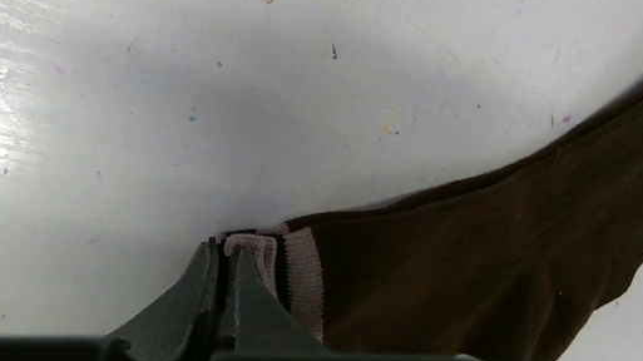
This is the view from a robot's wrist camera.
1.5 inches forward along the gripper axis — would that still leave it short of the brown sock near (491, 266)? no
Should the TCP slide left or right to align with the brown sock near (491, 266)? right
